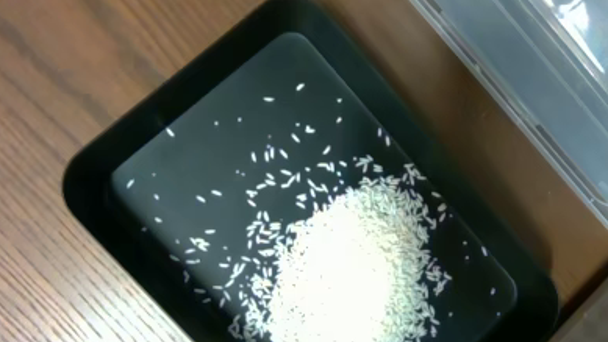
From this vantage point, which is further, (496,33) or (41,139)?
(41,139)

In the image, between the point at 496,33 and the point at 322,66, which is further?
the point at 322,66

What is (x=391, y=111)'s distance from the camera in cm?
34.1

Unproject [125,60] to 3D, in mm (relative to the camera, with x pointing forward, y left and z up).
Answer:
(345, 113, 71)

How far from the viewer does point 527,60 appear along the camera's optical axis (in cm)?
30.3

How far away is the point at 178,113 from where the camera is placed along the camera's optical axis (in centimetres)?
34.0

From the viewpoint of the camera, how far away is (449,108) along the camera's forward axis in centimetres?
35.2

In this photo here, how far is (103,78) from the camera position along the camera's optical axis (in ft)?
1.127

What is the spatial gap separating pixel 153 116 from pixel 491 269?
0.247m

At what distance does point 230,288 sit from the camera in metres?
0.332

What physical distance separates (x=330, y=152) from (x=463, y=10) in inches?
5.01

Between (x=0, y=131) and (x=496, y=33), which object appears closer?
(x=496, y=33)

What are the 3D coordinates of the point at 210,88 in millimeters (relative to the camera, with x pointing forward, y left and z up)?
(341, 59, 53)

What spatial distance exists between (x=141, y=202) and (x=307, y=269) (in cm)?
11.4

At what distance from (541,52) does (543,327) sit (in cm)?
18.2

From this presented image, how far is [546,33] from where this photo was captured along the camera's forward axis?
0.257m

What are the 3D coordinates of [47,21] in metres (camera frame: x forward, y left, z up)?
(0.345, 0.160, 0.094)

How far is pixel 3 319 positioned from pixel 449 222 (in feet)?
0.957

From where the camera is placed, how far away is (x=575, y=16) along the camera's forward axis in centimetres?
35.8

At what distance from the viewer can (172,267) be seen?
1.089 feet

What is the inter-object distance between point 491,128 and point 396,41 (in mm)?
91
